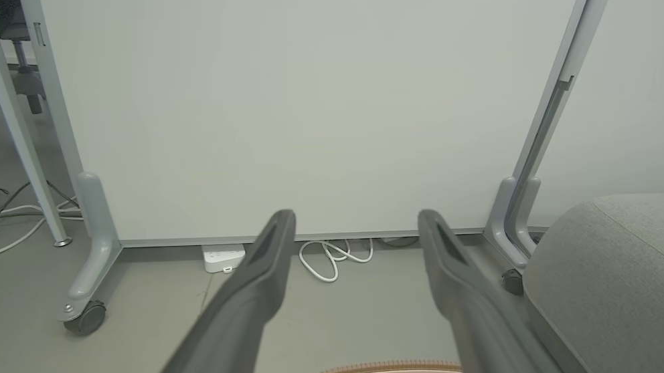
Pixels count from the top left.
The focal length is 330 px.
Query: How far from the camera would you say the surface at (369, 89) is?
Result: Maybe 26.0 inches.
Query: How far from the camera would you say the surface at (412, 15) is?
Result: Maybe 23.7 inches.
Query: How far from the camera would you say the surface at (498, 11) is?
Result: Maybe 24.1 inches.
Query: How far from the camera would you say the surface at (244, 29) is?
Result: Maybe 23.1 inches.
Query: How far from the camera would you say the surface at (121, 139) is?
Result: Maybe 25.8 inches.
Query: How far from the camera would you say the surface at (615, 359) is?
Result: Maybe 16.2 inches.
